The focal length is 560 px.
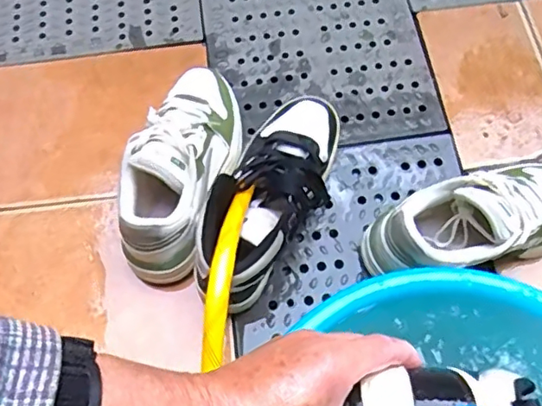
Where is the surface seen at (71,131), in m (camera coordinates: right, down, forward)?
(-0.263, -0.094, 0.740)

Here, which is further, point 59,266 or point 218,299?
point 59,266

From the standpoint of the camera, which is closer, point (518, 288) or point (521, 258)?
point (518, 288)

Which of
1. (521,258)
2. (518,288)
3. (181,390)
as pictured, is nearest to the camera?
(181,390)

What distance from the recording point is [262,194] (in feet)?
2.00

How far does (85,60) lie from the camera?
804mm

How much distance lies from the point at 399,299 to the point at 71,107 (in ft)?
1.67

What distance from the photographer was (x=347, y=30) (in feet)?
2.60

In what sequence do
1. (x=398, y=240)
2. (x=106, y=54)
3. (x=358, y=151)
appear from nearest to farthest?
(x=398, y=240)
(x=358, y=151)
(x=106, y=54)

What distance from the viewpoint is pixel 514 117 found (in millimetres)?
716

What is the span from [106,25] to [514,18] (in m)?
0.58

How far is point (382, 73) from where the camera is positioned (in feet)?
2.49

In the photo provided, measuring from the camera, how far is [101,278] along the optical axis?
640 millimetres

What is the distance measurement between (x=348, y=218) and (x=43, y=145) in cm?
40.5

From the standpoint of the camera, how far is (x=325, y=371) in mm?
313

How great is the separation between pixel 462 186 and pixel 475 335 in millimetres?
153

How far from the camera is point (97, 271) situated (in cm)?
64.3

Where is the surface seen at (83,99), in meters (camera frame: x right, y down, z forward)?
(-0.254, -0.140, 0.761)

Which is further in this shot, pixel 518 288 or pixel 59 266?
pixel 59 266

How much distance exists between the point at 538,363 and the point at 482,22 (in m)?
0.48

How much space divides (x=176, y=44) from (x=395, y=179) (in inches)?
14.40

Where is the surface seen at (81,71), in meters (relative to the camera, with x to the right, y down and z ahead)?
(-0.267, -0.186, 0.791)

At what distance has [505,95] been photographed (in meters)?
0.73
